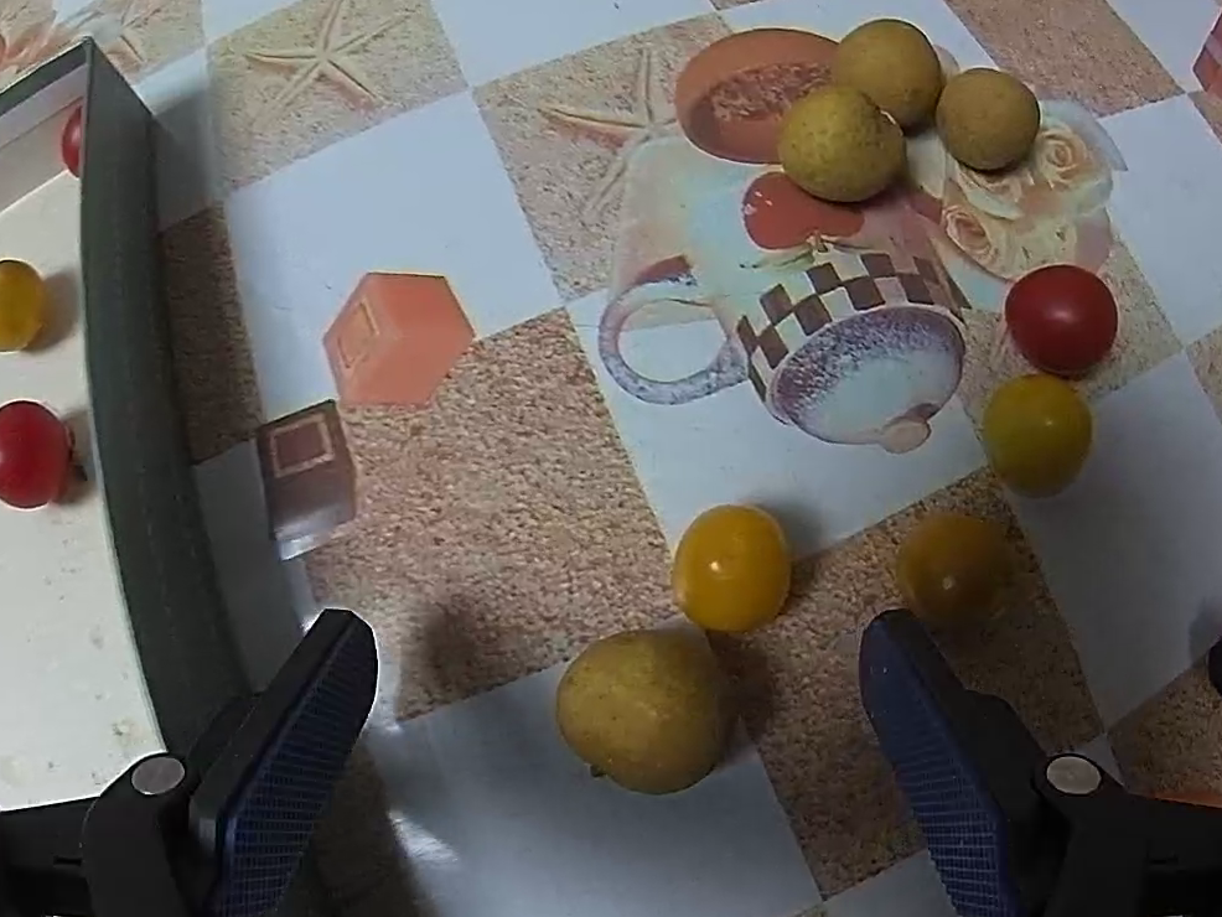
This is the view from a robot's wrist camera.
What would you say the width of the yellow cherry tomato at x=731, y=561 is? A rough figure will do. Tell me briefly.
19 millimeters
Calculate the distance from the yellow cherry tomato at x=731, y=561 to the red tomato at x=1061, y=315. A rough figure will do. Tell me briefly.
Roughly 82 millimeters in a straight line.
